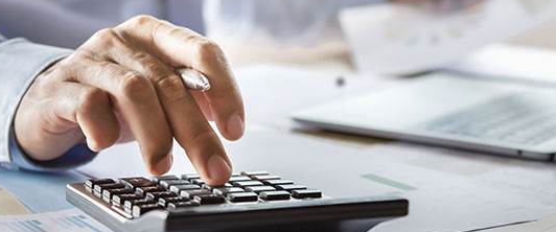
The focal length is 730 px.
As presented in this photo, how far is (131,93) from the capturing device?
0.49m

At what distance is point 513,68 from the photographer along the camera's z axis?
1124 mm

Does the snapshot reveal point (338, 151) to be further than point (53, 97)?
Yes

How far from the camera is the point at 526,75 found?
41.9 inches

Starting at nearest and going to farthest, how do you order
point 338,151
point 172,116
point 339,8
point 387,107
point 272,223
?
point 272,223 → point 172,116 → point 338,151 → point 387,107 → point 339,8

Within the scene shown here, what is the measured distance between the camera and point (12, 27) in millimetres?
836

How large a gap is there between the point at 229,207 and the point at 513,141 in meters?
0.40

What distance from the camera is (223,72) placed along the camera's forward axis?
0.52 m

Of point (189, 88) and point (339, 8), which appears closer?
point (189, 88)

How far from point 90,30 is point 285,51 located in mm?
464

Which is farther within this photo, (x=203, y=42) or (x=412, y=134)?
(x=412, y=134)

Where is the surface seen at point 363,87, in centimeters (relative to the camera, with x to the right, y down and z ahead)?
(11, -4, 97)

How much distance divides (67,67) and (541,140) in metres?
0.43

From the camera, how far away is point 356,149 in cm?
70

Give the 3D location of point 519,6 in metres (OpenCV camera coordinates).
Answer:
(0.36, -0.16, 1.09)

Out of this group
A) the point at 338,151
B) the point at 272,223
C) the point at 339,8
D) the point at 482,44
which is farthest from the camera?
the point at 339,8

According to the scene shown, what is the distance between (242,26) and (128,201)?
2.98 feet

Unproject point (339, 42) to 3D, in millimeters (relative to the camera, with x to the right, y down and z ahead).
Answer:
(109, -132, 1307)

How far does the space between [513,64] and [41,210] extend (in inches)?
34.2

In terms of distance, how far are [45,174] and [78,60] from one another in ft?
0.34

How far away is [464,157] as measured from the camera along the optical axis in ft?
2.21

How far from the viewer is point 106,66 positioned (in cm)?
53

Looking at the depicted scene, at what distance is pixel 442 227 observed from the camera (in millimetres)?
472
